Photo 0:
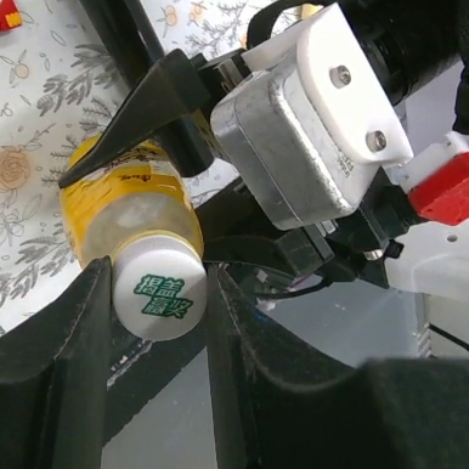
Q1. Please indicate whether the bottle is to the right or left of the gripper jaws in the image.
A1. left

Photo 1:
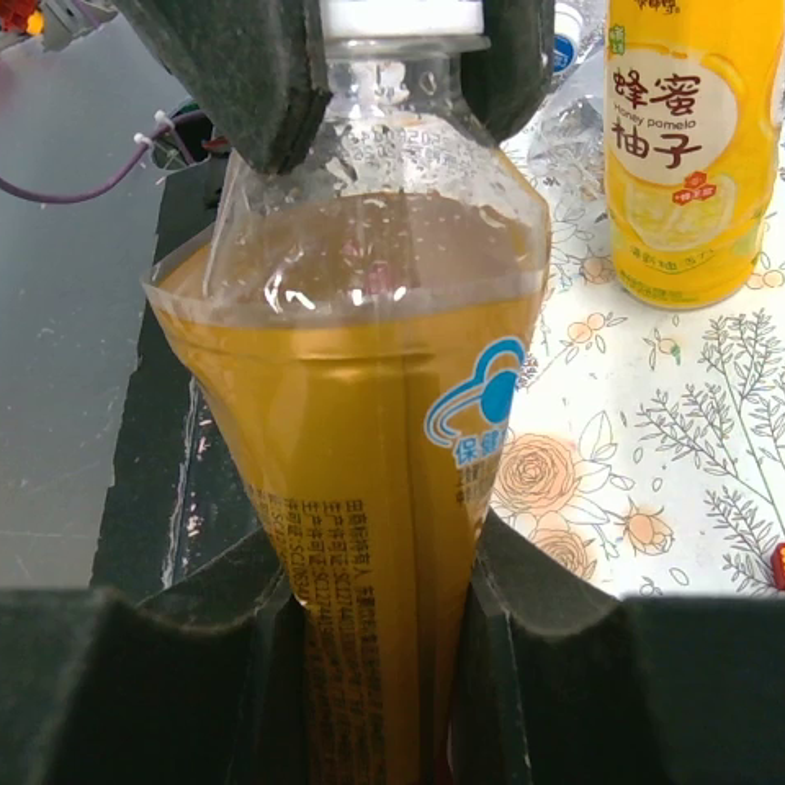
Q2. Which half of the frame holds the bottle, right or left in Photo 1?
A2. right

